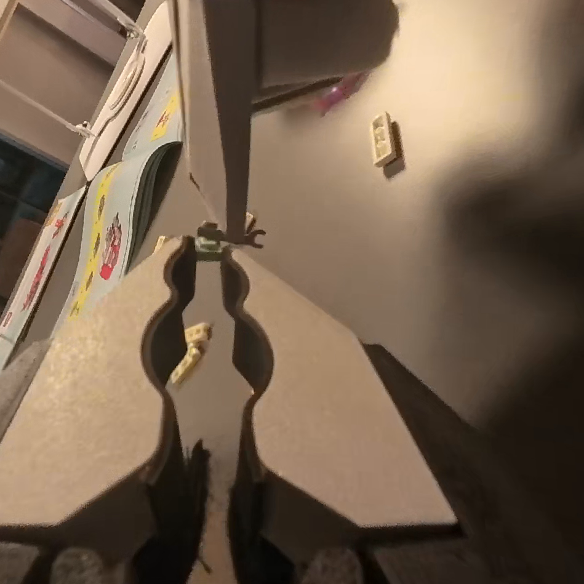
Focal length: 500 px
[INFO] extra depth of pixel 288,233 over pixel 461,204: 6.1 centimetres
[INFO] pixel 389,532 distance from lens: 6.6 centimetres
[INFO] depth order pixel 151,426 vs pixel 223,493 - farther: Pixel 223,493
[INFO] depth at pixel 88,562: 5.6 centimetres
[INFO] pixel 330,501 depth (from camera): 6.8 centimetres
